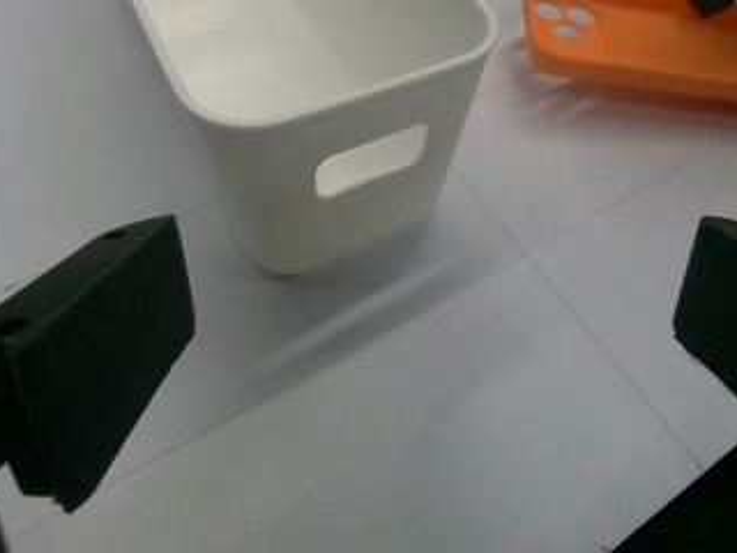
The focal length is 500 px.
[request] What is the direct line distance between the spot at pixel (339,461) and the spot at pixel (231,457)? I need it in cm. No need to be exact. Don't use digits.
[reply] Four centimetres.
[request] How far is the spot at pixel (728,134) from me, looking through this camera? I need it in cm. No need to be exact. Don't use digits.
[reply] Twenty-six centimetres.
[request] Give me the direct distance from the spot at pixel (8,38) to the spot at pixel (565,146). I need it in cm. No need to be exact. Don't use digits.
[reply] Thirty centimetres.
[request] Tell me the distance between the spot at pixel (646,21) and the spot at pixel (705,100). I need it in cm. No need to be exact. Don't use digits.
[reply] Six centimetres.
[request] the depth at the spot at pixel (705,100)? I need it in cm. No need to be exact. Don't use digits.
[reply] Twenty-seven centimetres.
[request] Along the viewing direction, how far away is the spot at pixel (565,146)? I need it in cm. No need to be exact. Don't use digits.
[reply] Twenty-five centimetres.
